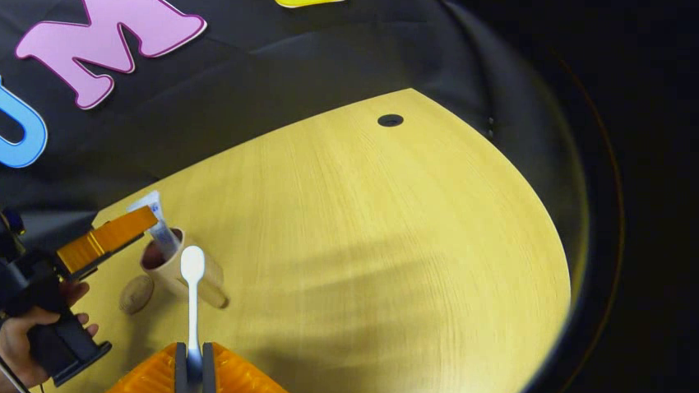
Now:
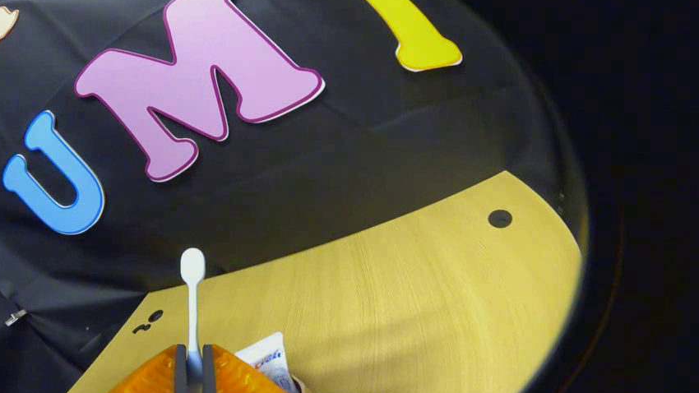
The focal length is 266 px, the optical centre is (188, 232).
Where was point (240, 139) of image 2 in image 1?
[144, 69]
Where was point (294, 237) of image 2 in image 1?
[203, 142]
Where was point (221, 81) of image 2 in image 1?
[126, 32]
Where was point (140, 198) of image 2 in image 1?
[74, 125]
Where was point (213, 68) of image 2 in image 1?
[119, 24]
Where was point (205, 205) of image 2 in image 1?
[125, 124]
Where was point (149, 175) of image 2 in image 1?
[79, 105]
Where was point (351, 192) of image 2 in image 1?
[242, 102]
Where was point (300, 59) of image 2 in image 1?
[187, 9]
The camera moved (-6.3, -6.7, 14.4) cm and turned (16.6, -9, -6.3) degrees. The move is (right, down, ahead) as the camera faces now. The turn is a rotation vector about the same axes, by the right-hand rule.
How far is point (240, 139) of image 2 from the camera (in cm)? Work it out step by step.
In image 1: (144, 69)
Lens distortion: too large to triangulate
Depth ≈ 41.2 cm
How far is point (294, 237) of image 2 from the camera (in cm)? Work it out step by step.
In image 1: (203, 142)
Lens distortion: too large to triangulate
Depth ≈ 52.4 cm
